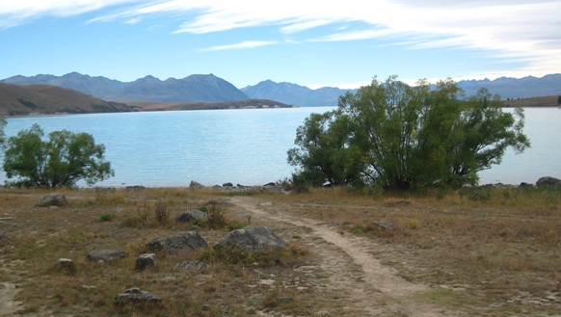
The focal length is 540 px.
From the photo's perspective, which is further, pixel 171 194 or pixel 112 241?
pixel 171 194

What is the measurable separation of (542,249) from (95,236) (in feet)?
39.3

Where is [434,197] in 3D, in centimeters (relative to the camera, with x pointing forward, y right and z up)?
(2756, 783, -197)

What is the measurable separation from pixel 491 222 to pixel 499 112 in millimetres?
21410

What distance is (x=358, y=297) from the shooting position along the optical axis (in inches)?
380

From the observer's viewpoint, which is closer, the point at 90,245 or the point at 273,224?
the point at 90,245

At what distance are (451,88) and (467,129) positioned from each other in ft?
16.9

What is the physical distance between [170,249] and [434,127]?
70.7 ft

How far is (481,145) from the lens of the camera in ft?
119

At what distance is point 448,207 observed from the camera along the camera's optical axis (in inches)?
885

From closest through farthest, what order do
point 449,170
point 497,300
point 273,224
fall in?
point 497,300 < point 273,224 < point 449,170

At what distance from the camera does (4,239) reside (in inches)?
569

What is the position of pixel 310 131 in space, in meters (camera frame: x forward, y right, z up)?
(38.12, 2.14, 1.90)

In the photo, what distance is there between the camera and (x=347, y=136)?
108 feet

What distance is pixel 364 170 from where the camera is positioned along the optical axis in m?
31.3

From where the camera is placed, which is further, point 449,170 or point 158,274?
point 449,170

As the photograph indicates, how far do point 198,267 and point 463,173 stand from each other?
1032 inches

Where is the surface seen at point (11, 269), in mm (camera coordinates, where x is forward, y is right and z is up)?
(11675, -5948, -2447)

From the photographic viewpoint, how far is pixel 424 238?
14853 mm

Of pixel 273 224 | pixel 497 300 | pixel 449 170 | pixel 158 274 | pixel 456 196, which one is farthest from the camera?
pixel 449 170

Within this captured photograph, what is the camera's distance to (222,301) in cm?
945

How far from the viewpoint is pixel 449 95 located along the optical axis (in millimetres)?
31303

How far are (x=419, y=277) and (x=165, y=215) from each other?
9215 millimetres
